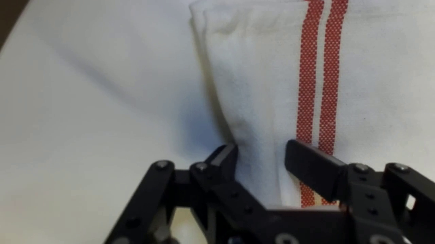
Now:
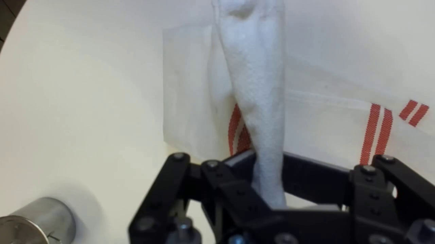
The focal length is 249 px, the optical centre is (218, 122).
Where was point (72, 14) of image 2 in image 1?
[73, 178]
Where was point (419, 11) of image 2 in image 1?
out of view
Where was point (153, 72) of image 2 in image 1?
hidden
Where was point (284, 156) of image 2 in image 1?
on the gripper
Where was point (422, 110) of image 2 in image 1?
out of view
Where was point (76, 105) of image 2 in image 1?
out of view
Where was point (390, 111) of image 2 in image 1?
out of view
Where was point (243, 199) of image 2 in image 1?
on the gripper
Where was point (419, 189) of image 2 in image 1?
on the gripper
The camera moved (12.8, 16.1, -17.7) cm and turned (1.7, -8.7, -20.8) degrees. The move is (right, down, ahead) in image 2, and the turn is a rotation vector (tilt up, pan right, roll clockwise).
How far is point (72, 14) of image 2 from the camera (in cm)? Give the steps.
Match in image 1: (73, 178)
Lens distortion: small
Without the rotation = (73, 178) rotated by (-1.7, 8.7, 20.8) degrees = (108, 136)
Shift in y = 136 - 14 = 122 px
Pixels from centre = 136 - 122 = 14 px
Depth = (focal length * move down - pixels from centre * move ahead) / shift = (249 * 16.1 - 14 * (-17.7)) / 122 = (4008.9 - (-247.8)) / 122 = 4256.7 / 122 = 34.9 cm
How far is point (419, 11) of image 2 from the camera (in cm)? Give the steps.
Match in image 1: out of view, so can't triangulate
Estimated depth: about 28.6 cm
